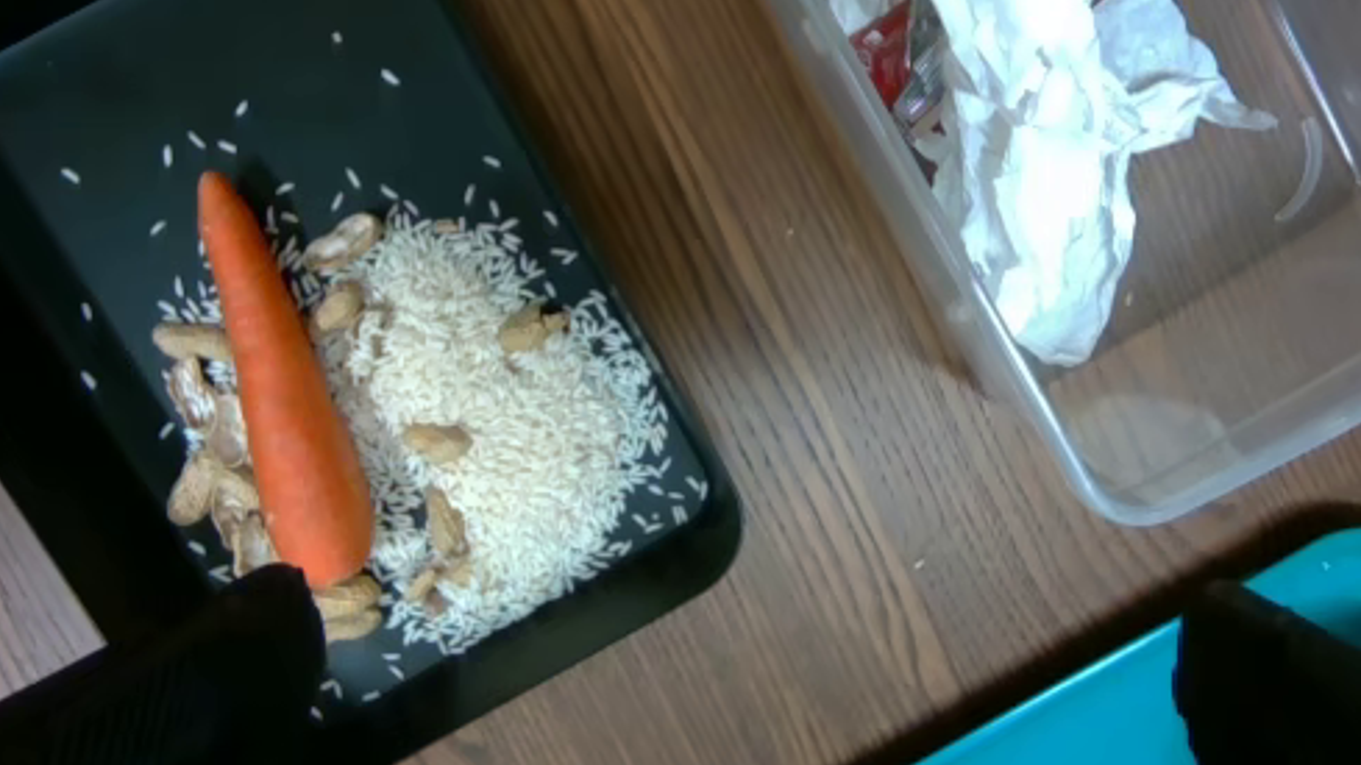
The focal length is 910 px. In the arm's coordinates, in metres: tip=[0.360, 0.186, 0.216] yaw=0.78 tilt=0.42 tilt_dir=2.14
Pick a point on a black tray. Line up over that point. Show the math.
Black tray: at (76, 43)
Where the gripper would land: (688, 366)
Error right in the picture ≈ -0.200 m
Error up in the picture ≈ 0.105 m
Picture right, in the arm's axes = (cos(yaw), sin(yaw)) = (cos(0.78), sin(0.78)) = (0.711, 0.703)
Picture up, in the arm's axes = (-sin(yaw), cos(yaw)) = (-0.703, 0.711)
Move = error right × picture right + error up × picture up = -0.200 × (0.711, 0.703) + 0.105 × (-0.703, 0.711) = (-0.216, -0.066) m
Goal = tip + move = (0.360, 0.186) + (-0.216, -0.066) = (0.144, 0.120) m
Distance to move = √((-0.216)² + (-0.066)²) = 0.226 m
Lined up before moving (within 0.02 m)? 0.226 ≥ 0.02, so no
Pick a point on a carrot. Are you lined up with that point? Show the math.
Carrot: at (299, 443)
Where the gripper would land: (688, 366)
Error right in the picture ≈ -0.122 m
Error up in the picture ≈ -0.022 m
Picture right, in the arm's axes = (cos(yaw), sin(yaw)) = (cos(0.78), sin(0.78)) = (0.711, 0.703)
Picture up, in the arm's axes = (-sin(yaw), cos(yaw)) = (-0.703, 0.711)
Move = error right × picture right + error up × picture up = -0.122 × (0.711, 0.703) + (-0.022) × (-0.703, 0.711) = (-0.071, -0.101) m
Goal = tip + move = (0.360, 0.186) + (-0.071, -0.101) = (0.289, 0.085) m
Distance to move = √((-0.071)² + (-0.101)²) = 0.123 m
Lined up (within 0.02 m)? 0.123 ≥ 0.02, so no
